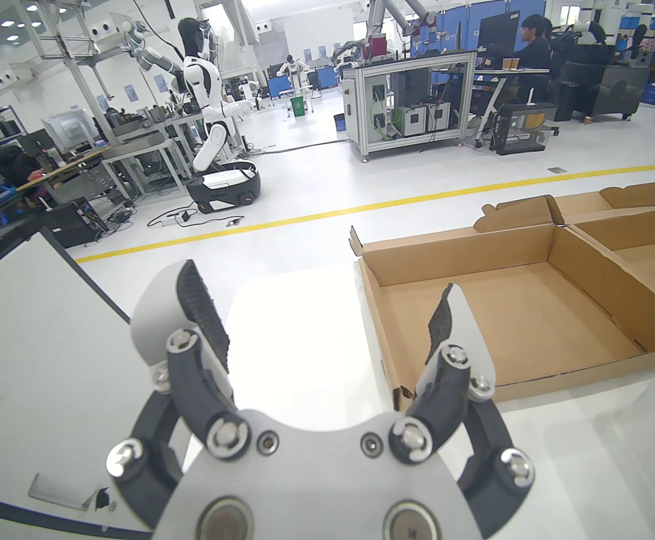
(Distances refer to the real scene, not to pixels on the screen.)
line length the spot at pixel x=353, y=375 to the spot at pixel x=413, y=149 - 320.3 centimetres.
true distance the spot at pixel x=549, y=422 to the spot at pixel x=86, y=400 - 67.3 centimetres.
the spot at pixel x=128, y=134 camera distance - 298.9 centimetres.
